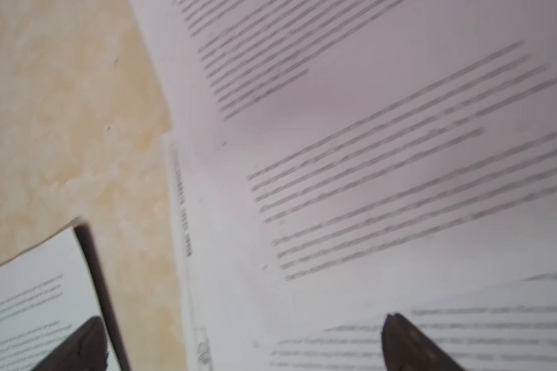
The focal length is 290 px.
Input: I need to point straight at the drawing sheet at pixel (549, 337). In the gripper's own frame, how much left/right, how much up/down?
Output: right by 5.2 inches, down by 1.1 inches
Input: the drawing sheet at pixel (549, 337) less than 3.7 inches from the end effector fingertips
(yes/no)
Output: no
